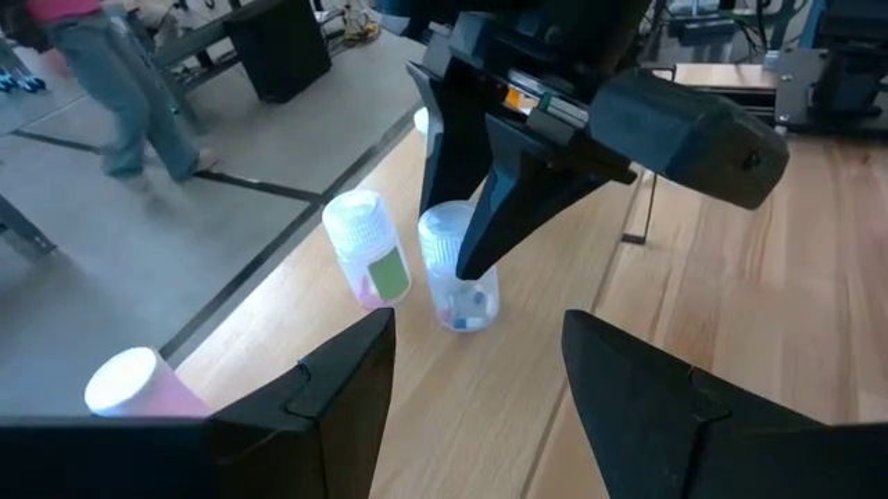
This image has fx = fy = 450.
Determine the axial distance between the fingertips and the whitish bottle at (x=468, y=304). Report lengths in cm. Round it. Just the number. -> 10
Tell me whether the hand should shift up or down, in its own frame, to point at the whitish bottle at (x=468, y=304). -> down
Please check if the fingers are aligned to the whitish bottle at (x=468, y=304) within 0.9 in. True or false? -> False
